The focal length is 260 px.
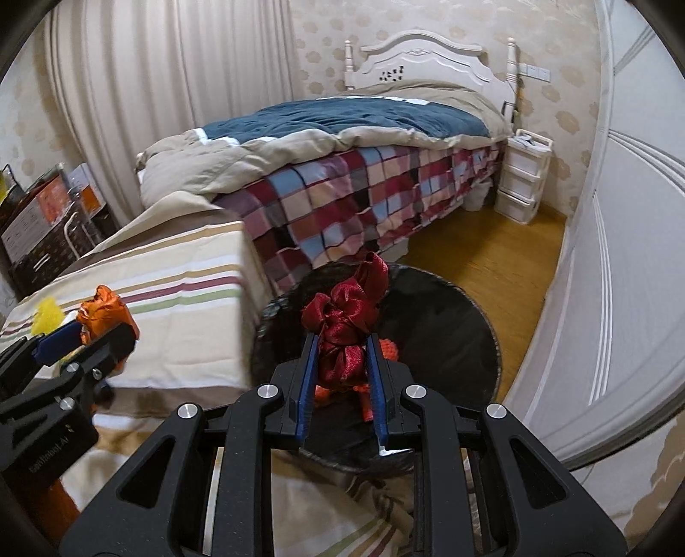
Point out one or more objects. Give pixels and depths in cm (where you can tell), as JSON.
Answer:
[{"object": "black-lined trash bin", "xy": [450, 325], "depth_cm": 31.5}, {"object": "white door", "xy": [620, 256]}, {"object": "bed", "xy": [364, 142], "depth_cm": 61.5}]

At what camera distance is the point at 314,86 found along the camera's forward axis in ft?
6.922

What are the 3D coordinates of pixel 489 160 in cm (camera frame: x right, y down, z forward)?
(85.0, -67.8, 126.2)

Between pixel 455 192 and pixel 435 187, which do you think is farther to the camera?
pixel 455 192

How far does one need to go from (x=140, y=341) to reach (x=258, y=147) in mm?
429

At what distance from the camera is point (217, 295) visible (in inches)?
9.29

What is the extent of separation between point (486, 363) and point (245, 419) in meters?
0.264

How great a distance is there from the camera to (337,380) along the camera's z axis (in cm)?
10.8

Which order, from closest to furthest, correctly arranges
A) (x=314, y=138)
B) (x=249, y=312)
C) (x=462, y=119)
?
(x=249, y=312) → (x=314, y=138) → (x=462, y=119)

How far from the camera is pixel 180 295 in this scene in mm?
239

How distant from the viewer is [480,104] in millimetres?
1174

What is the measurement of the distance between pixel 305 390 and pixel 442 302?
0.938ft

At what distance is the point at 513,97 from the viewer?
118.7cm

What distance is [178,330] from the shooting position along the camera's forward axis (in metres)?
0.204

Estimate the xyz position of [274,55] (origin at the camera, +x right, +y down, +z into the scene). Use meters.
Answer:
(-0.605, -1.936, 1.658)

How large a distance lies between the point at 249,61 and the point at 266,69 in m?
0.192

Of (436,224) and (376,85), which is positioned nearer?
(436,224)

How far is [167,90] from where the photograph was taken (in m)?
1.222
